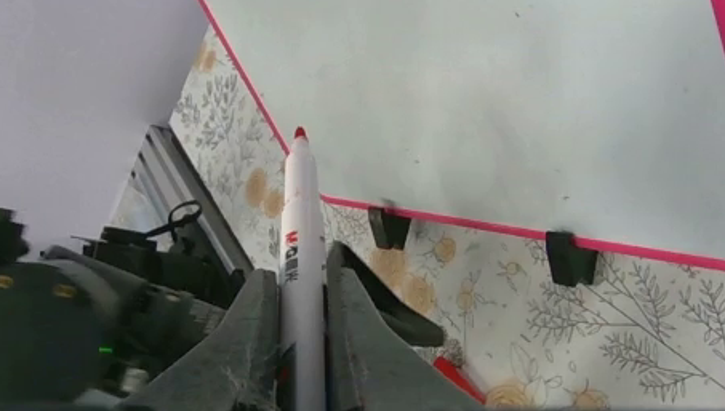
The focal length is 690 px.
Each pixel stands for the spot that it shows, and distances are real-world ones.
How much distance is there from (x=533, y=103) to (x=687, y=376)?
15.1 centimetres

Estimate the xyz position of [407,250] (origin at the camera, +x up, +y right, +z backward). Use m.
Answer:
(-0.032, 0.031, -0.506)

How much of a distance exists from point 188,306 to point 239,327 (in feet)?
0.76

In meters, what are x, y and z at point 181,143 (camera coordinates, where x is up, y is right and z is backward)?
(0.077, -0.225, -0.842)

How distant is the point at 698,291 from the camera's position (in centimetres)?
34.7

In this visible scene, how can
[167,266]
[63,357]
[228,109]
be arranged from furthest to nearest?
1. [228,109]
2. [167,266]
3. [63,357]

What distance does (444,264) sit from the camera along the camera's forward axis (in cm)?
47.6

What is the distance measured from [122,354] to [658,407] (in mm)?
258

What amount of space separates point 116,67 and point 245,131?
26.2 centimetres

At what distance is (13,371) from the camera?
23.1 centimetres

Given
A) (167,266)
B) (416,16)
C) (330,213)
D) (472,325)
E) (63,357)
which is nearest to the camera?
(63,357)

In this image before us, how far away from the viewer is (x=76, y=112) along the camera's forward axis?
0.87 metres

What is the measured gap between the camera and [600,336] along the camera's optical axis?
381mm

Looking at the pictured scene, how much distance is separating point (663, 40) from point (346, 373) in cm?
22.1

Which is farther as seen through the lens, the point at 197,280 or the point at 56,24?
the point at 56,24

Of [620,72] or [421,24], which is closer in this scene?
[620,72]

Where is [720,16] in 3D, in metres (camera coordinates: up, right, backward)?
(0.064, 0.120, -0.240)

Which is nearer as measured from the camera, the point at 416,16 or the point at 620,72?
the point at 620,72

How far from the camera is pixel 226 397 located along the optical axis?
0.08 m

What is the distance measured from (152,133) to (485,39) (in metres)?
0.69

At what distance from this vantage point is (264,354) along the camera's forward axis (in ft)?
0.32

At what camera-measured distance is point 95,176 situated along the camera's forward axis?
3.064ft

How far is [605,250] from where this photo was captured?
36.0 centimetres
